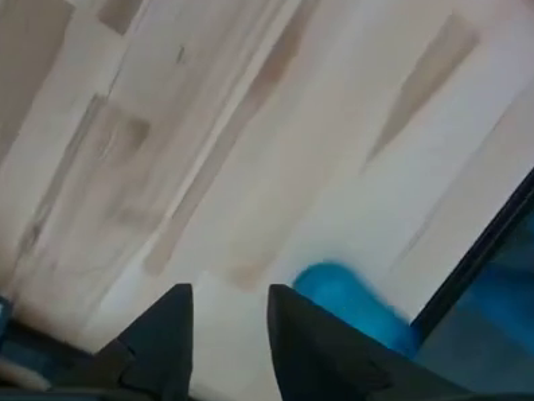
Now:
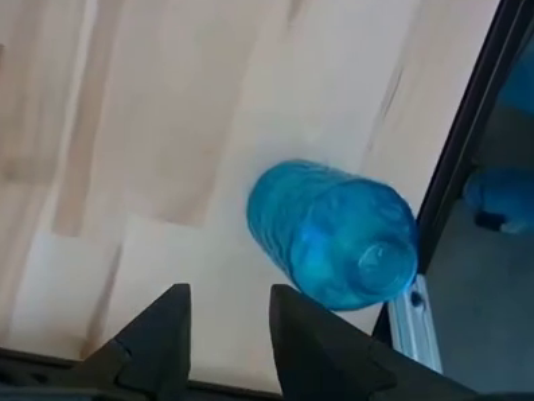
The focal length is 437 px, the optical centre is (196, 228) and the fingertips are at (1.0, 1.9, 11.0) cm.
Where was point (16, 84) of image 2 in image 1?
[151, 156]
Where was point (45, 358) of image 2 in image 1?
[86, 353]
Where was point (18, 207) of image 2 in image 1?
[121, 244]
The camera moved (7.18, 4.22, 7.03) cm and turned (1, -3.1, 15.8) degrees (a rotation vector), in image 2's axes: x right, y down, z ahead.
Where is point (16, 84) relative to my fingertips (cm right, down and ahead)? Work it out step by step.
In image 1: (151, 156)
Lens distortion: small
Corrected for the turn = (151, 156) rotated by (-1, 3.1, -15.8) degrees = (158, 176)
Shift in x = 158 − 16 = 142 px
Pixels from centre = 158 − 196 = -38 px
Depth = (focal length × move right − pixels from centre × move ahead) ÷ shift = (437 × 7.18 − (-38) × 7.03) ÷ 142 = (3137.66 − (-267.14)) ÷ 142 = 3404.8 ÷ 142 = 24.0 cm
Right of the camera = (x − centre x) × depth ÷ focal length = (16 − 196) × 24.0 ÷ 437 = -9.9 cm
Down from the camera = (y − centre y) × depth ÷ focal length = (84 − 228) × 24.0 ÷ 437 = -7.9 cm
From the fingertips = (right, down, depth) − fingertips = (-9.9, -7.9, 24.0) − (1.0, 1.9, 11.0) = (-10.9, -9.8, 13.0) cm
Between the fingers? no
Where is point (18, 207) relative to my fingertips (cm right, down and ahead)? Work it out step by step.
In image 1: (121, 244)
Lens distortion: small
Corrected for the turn = (121, 244) rotated by (-1, 3.1, -15.8) degrees = (153, 268)
Shift in x = 153 − 18 = 135 px
Pixels from centre = 153 − 196 = -43 px
Depth = (focal length × move right − pixels from centre × move ahead) ÷ shift = (437 × 7.18 − (-43) × 7.03) ÷ 135 = (3137.66 − (-302.29)) ÷ 135 = 3439.95 ÷ 135 = 25.5 cm
Right of the camera = (x − centre x) × depth ÷ focal length = (18 − 196) × 25.5 ÷ 437 = -10.4 cm
Down from the camera = (y − centre y) × depth ÷ focal length = (207 − 228) × 25.5 ÷ 437 = -1.2 cm
From the fingertips = (right, down, depth) − fingertips = (-10.4, -1.2, 25.5) − (1.0, 1.9, 11.0) = (-11.4, -3.1, 14.5) cm
Between the fingers? no
